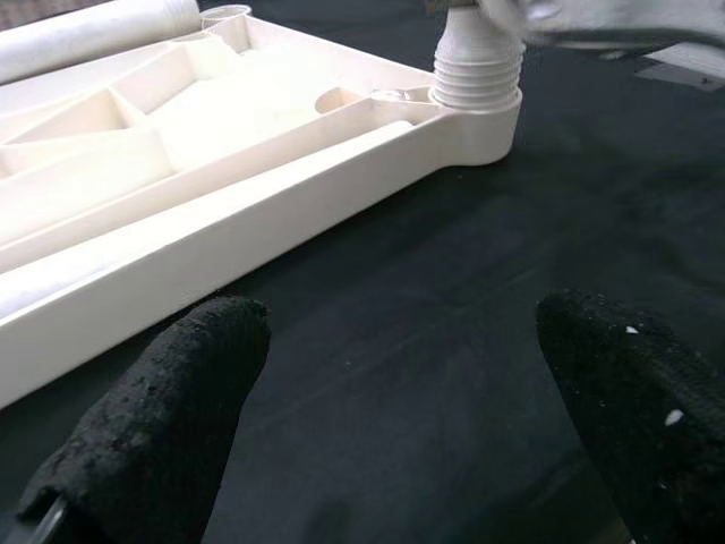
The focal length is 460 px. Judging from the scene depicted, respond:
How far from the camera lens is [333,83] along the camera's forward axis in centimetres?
33.9

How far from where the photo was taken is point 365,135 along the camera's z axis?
0.245 meters

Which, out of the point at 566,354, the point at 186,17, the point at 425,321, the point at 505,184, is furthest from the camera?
the point at 186,17

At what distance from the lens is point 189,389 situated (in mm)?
68

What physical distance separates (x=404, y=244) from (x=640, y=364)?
0.171m

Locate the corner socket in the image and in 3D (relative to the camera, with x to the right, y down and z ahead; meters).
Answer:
(475, 124), at (0.060, -0.082, 0.257)

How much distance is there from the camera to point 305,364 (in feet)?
0.622

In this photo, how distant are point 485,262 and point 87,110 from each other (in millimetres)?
278

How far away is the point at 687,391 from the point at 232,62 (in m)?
0.408

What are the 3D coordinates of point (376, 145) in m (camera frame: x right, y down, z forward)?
(0.005, -0.063, 0.231)

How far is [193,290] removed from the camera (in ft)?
0.660

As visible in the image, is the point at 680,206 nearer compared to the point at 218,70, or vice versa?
the point at 680,206

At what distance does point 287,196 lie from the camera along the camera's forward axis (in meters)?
0.208

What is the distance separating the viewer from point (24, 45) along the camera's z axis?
0.337 metres

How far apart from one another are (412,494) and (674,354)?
0.108 m

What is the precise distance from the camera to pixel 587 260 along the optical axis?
0.717 ft

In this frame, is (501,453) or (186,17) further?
(186,17)

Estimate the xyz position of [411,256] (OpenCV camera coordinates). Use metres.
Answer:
(0.022, -0.008, 0.230)
